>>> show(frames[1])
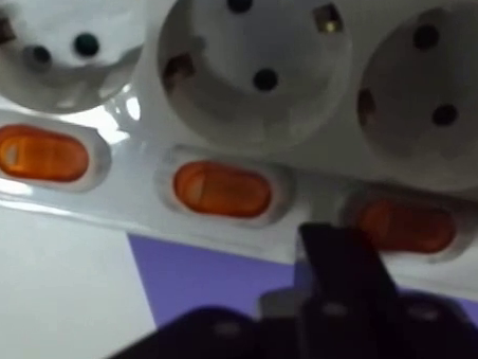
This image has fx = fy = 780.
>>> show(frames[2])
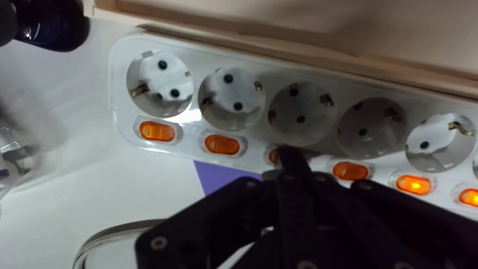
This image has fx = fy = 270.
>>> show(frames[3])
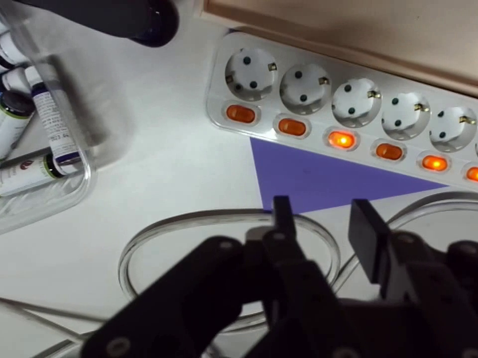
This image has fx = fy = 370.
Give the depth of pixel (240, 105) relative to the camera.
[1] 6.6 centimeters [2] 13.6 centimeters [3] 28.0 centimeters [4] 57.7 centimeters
3
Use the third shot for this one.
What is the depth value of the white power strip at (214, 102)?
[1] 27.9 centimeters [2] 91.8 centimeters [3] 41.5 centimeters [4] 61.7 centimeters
1
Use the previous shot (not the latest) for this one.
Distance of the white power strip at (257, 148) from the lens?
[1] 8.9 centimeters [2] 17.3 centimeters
2
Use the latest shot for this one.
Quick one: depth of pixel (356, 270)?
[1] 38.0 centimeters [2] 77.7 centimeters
1
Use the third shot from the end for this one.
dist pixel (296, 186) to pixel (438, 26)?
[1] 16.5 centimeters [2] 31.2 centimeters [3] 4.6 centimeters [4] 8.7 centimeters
3
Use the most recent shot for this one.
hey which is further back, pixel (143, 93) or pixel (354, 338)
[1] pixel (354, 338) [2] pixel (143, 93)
2
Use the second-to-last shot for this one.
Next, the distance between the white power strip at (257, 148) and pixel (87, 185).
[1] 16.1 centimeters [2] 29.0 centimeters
1
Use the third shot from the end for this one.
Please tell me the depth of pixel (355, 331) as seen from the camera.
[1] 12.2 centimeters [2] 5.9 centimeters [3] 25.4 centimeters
1
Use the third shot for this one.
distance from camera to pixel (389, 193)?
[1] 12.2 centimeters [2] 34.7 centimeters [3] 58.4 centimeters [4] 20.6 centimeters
2
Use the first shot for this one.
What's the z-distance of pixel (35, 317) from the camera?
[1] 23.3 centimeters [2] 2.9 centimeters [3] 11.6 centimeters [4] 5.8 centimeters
1
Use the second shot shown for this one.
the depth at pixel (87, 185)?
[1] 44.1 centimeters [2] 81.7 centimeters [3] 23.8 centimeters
3
